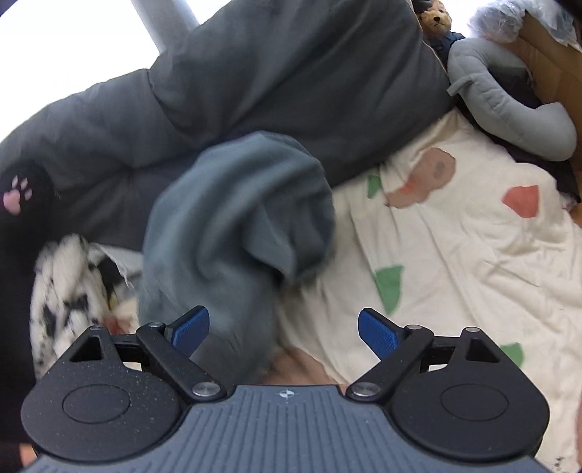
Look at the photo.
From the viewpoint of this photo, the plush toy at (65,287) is 375 mm away.
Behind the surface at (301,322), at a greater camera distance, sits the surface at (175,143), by 57 mm.
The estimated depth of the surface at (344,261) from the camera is 400 mm.
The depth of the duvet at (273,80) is 372 mm.
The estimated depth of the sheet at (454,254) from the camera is 326 mm.
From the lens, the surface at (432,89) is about 363 mm away.
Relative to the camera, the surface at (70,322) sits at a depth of 353 mm.
